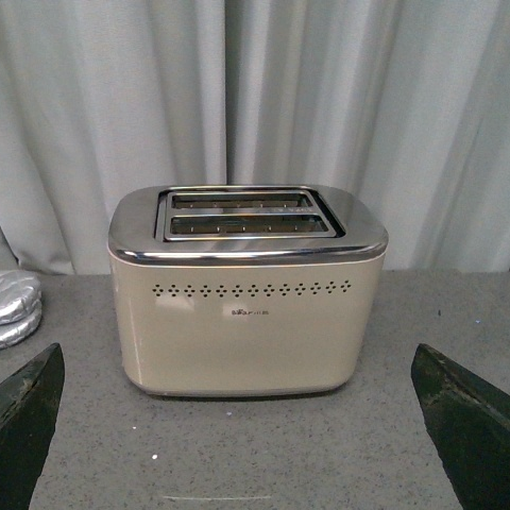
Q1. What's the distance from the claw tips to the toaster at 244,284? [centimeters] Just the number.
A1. 25

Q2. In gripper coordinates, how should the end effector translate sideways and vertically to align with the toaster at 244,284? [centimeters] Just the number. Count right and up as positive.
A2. 3, -12

